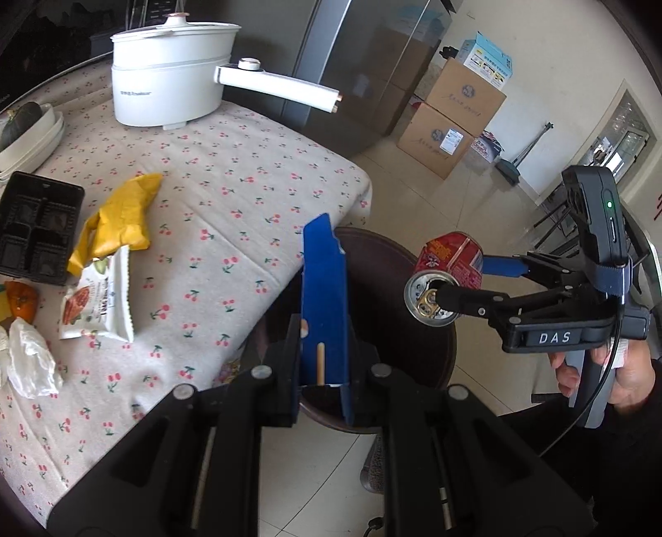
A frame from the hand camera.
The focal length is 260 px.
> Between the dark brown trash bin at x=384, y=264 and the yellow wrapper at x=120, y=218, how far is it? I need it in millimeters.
around 349 mm
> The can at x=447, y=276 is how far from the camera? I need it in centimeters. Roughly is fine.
around 17 cm
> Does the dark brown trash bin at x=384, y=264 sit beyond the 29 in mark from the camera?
no
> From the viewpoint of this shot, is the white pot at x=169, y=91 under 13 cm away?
no
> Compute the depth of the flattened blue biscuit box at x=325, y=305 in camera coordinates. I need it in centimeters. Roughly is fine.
around 10 cm
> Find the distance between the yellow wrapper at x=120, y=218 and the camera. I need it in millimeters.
around 187 mm
